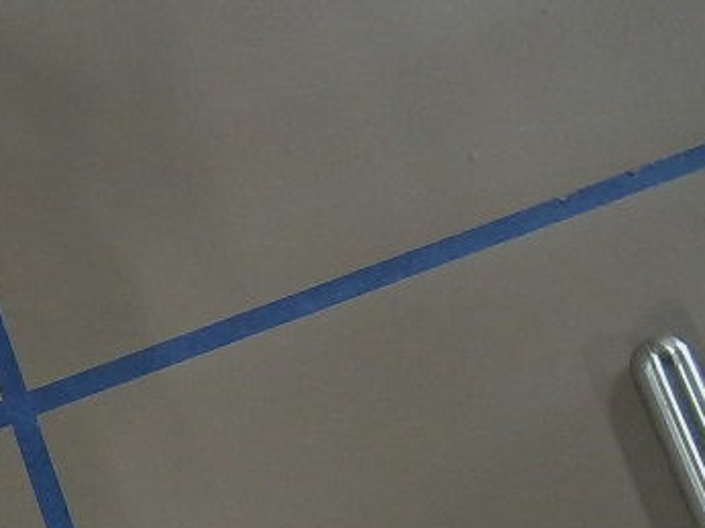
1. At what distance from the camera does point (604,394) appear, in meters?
approx. 0.387 meters
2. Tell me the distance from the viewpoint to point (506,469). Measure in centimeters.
approx. 37.5 centimeters
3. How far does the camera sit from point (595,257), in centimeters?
approx. 39.8 centimeters
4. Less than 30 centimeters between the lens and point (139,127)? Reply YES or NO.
NO
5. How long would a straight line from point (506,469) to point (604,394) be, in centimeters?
approx. 5.0 centimeters
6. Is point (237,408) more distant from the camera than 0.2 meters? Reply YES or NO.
YES
